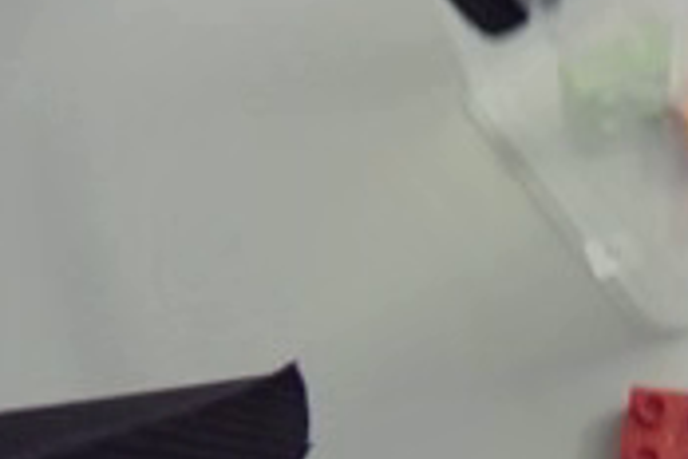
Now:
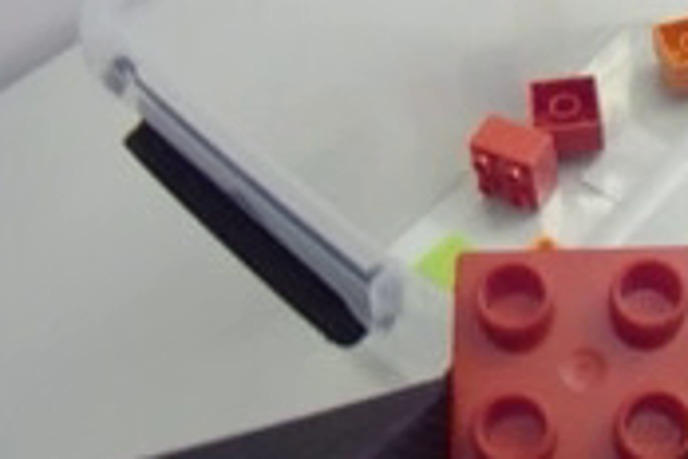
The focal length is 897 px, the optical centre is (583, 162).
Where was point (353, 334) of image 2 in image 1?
[509, 21]
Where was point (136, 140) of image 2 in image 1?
out of view
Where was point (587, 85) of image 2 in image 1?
out of view
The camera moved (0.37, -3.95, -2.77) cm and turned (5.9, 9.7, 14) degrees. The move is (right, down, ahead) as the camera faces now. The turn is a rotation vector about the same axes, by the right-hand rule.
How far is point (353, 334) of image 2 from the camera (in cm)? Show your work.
Match in image 1: (509, 21)
Lens distortion: too large to triangulate
Estimated depth ≈ 18.6 cm
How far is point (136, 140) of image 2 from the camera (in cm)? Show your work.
Match in image 1: out of view, so can't triangulate
Estimated depth ≈ 23.0 cm
